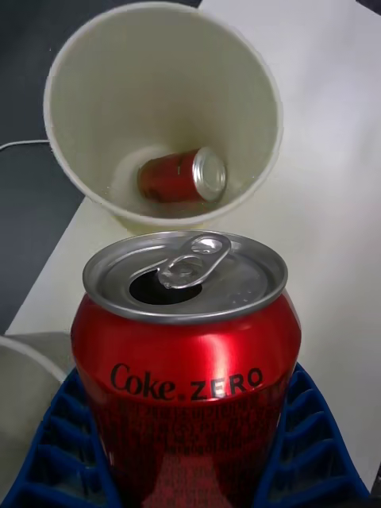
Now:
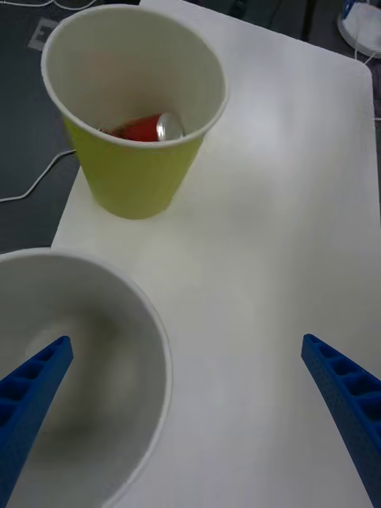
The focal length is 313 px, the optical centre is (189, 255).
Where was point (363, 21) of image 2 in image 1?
out of view
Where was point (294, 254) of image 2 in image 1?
[314, 318]
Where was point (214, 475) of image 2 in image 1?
out of view
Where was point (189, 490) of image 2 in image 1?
out of view
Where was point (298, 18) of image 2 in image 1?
out of view
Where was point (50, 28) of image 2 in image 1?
out of view
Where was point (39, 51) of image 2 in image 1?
out of view
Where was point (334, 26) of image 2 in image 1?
out of view
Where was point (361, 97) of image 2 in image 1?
out of view
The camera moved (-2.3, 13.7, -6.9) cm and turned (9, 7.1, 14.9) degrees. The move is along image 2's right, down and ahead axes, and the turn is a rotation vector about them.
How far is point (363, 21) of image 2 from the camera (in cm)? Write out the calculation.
In image 1: out of view, so can't triangulate
Estimated depth ≈ 217.2 cm
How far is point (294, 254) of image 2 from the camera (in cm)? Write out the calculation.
In image 1: (314, 318)
Lens distortion: small
With the camera's turn undone = (314, 318) rotated by (-9, -7.1, -14.9) degrees = (293, 337)
Parallax in y = 337 − 254 = 83 px
Pixels from centre = 337 − 255 = 82 px
Depth = (focal length × move down − pixels from centre × move ahead) / parallax = (313 × 13.7 − 82 × (-6.9)) / 83 = (4288.1 − (-565.8)) / 83 = 4853.9 / 83 = 58.5 cm
